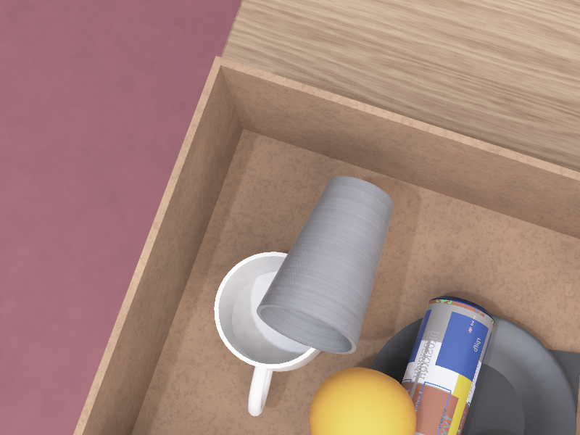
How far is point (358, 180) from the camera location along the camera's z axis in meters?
0.694

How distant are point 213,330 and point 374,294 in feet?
0.450

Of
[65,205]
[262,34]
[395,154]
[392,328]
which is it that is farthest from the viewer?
[65,205]

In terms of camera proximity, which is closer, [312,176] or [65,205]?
[312,176]

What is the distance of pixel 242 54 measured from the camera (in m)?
0.864

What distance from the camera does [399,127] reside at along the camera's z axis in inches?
26.89

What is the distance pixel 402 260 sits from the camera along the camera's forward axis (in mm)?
822

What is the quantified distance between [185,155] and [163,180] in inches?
41.71

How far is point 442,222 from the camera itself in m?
0.826

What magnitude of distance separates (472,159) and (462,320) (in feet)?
0.407

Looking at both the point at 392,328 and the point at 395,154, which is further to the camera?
the point at 392,328

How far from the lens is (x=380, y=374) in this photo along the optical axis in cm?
68.2

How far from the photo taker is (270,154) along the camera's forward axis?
2.768 ft

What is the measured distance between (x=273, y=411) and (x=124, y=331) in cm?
19.0

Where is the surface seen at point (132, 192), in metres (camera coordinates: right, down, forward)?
(-0.276, -0.044, 1.722)

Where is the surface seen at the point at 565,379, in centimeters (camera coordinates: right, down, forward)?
(21.5, 12.6, 76.7)

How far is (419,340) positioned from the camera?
0.747 metres

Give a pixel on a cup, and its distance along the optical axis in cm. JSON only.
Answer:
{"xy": [330, 268], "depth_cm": 66.0}
